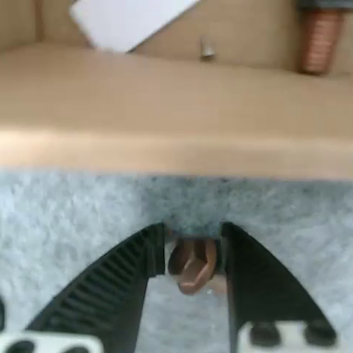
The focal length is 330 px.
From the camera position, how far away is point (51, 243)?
4.76 inches

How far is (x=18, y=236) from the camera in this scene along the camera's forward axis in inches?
4.69

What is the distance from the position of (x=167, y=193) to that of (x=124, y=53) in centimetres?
4.7

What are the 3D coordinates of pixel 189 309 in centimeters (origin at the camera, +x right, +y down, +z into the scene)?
(0.5, 5.6, 14.0)

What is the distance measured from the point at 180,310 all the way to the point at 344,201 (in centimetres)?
7.8

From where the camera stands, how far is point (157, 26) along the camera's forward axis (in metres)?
0.100

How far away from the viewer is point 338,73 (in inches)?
4.19

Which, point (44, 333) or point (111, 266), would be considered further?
point (111, 266)

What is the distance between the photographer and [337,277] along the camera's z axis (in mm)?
128

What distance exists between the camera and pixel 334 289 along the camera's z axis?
0.428 ft

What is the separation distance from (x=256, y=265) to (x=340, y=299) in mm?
55

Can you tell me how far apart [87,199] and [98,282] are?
0.097ft

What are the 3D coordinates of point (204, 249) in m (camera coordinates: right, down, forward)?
(0.010, 0.027, 0.120)

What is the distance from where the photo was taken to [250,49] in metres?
0.104

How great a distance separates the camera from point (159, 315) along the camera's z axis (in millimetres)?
141

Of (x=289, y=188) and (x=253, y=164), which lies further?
(x=289, y=188)

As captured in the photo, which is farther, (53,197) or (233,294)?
(53,197)
